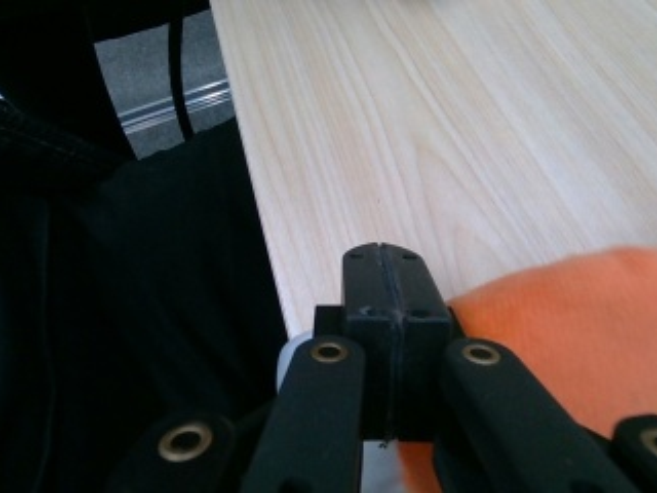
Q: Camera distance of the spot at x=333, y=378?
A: 64 mm
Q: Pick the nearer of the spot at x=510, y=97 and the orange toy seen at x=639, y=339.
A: The orange toy seen at x=639, y=339
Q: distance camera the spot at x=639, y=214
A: 149 mm
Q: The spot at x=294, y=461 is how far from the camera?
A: 50 mm
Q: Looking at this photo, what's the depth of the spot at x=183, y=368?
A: 249 mm
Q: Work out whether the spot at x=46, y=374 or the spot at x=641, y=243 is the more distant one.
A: The spot at x=46, y=374
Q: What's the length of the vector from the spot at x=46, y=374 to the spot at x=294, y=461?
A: 202 mm
